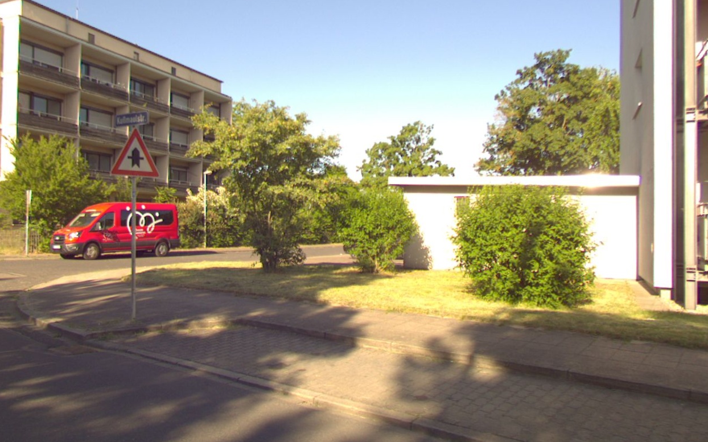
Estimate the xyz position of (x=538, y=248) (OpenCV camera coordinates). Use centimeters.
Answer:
(290, 41, 952)

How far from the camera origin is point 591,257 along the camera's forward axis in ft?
32.5

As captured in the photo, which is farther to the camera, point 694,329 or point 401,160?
point 401,160

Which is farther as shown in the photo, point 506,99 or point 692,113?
point 506,99

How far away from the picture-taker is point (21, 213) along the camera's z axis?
2434cm

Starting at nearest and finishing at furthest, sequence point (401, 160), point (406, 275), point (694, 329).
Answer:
point (694, 329) → point (406, 275) → point (401, 160)

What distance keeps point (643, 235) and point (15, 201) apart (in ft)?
78.5

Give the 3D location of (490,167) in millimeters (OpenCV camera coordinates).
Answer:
(10193, -3980, 44915)

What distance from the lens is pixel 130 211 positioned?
956 inches

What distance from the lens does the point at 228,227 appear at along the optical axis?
35.5m

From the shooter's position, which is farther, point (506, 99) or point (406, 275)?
point (506, 99)

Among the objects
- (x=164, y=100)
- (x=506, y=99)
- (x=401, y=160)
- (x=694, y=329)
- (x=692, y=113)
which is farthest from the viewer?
(x=401, y=160)

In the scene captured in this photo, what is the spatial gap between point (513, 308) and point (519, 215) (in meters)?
1.60

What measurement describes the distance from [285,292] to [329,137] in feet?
17.7

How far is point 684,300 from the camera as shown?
11.8 meters

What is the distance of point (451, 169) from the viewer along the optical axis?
53.2m

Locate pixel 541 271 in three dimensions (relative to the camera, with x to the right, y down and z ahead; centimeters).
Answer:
(300, 79, 973)

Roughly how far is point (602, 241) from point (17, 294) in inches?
473

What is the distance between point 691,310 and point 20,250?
24.6 metres

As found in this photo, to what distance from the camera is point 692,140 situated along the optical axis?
35.5ft

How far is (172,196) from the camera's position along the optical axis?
40.4 meters

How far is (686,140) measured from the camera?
35.4 feet

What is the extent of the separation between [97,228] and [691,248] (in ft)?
66.5
